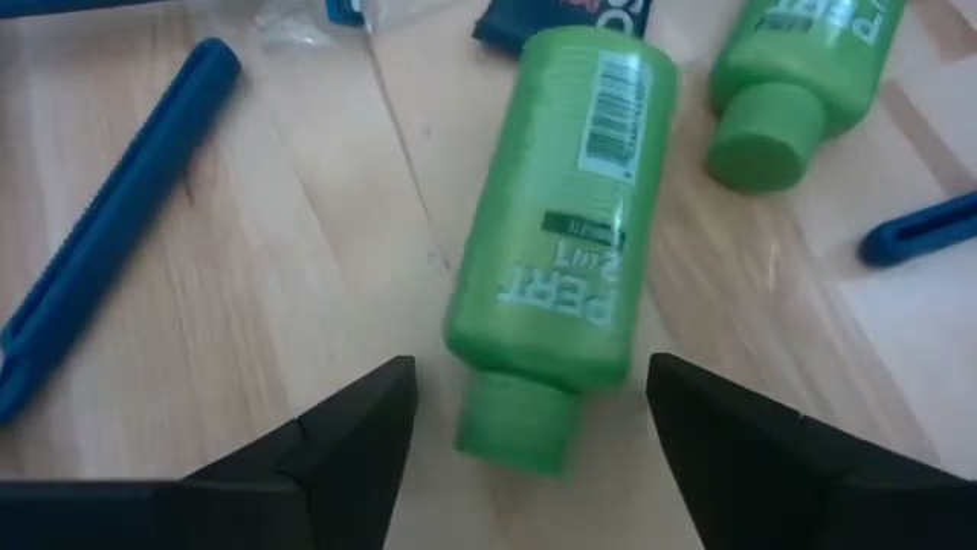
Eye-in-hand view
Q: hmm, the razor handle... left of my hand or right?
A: left
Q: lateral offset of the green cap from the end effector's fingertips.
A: Something like 5 mm to the left.
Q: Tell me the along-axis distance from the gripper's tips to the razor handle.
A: I'd say 14 mm.
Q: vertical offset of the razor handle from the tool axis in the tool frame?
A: Approximately 27 mm up.
